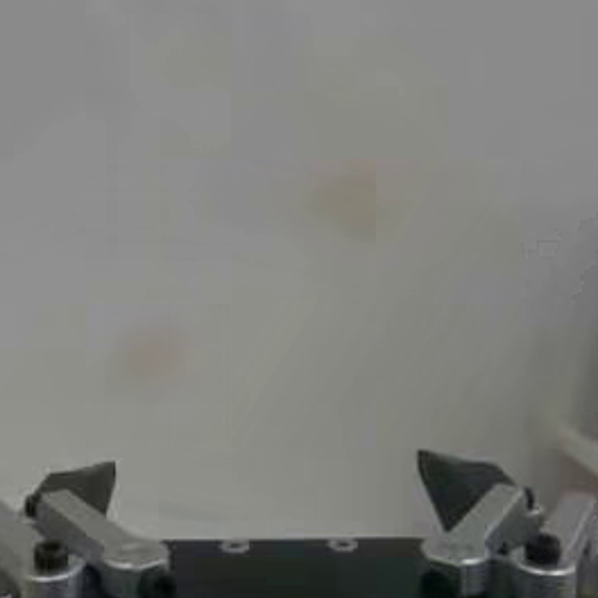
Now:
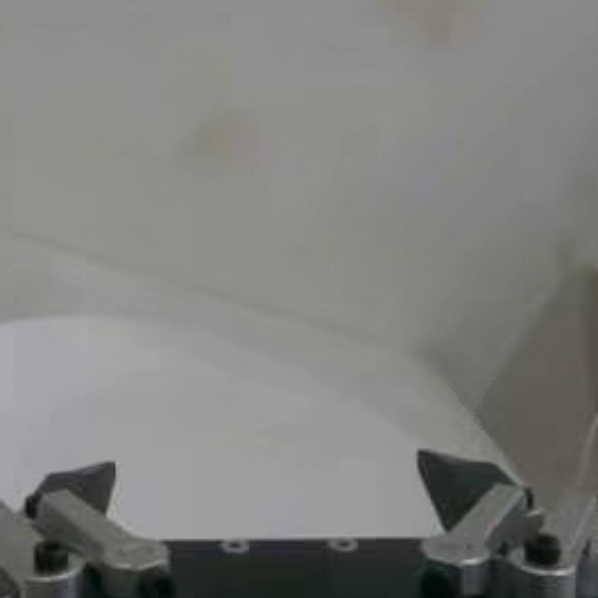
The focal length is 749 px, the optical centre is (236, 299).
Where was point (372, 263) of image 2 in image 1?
[327, 463]
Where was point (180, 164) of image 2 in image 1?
[114, 385]
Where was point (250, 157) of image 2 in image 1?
[185, 370]
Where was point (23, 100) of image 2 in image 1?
out of view
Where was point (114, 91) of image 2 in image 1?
[40, 321]
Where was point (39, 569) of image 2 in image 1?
on the gripper
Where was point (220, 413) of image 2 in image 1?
out of view
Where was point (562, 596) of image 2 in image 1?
on the gripper
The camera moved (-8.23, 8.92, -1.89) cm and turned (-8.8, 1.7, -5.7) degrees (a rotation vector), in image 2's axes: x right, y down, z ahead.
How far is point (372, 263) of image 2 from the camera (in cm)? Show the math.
In image 1: (327, 463)
Lens distortion: small
With the camera's turn undone = (327, 463) rotated by (8.8, -1.7, 5.7) degrees = (292, 352)
Parallax in y = 352 - 263 = 89 px
Pixels from centre = 352 - 299 = 53 px
Depth = (focal length · move down - pixels from centre · move ahead) / parallax = (749 · 8.92 - 53 · (-1.89)) / 89 = (6681.08 - (-100.17)) / 89 = 6781.25 / 89 = 76.2 cm
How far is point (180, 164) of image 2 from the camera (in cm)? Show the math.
In image 1: (114, 385)
Lens distortion: small
With the camera's turn undone = (114, 385) rotated by (8.8, -1.7, 5.7) degrees = (89, 256)
Parallax in y = 256 - 164 = 92 px
Pixels from centre = 256 - 299 = -43 px
Depth = (focal length · move down - pixels from centre · move ahead) / parallax = (749 · 8.92 - (-43) · (-1.89)) / 92 = (6681.08 - 81.27) / 92 = 6599.81 / 92 = 71.7 cm
